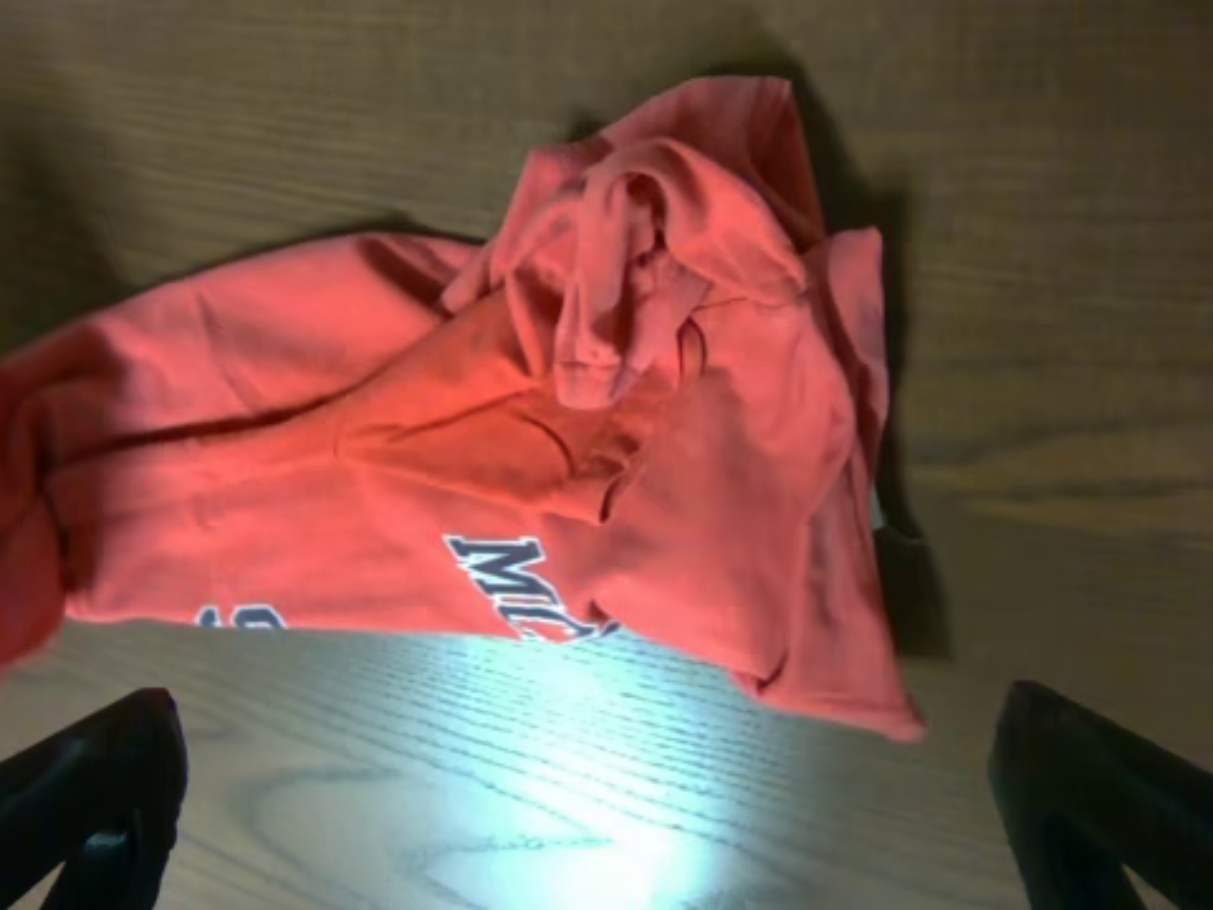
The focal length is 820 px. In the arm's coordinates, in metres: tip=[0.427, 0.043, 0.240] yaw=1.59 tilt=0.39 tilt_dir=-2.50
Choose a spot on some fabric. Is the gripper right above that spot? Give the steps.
Fabric: pixel (524, 438)
Going straight down, the gripper lands at: (719, 482)
Gap right in the picture: about -0.079 m
Gap up in the picture: about 0.013 m
Picture right, in the arm's axes = (cos(yaw), sin(yaw)) = (cos(1.59), sin(1.59)) = (-0.019, 1.000)
Picture up, in the arm's axes = (-sin(yaw), cos(yaw)) = (-1.000, -0.019)
Move = gap right * picture right + gap up * picture up = -0.079 * (-0.019, 1.000) + 0.013 * (-1.000, -0.019) = (-0.011, -0.079) m
New position = tip + move = (0.427, 0.043) + (-0.011, -0.079) = (0.416, -0.036) m
Distance to move = sqrt((-0.011)^2 + (-0.079)^2) = 0.080 m
Lined up (within 0.02 m)? 0.080 >= 0.02, so no
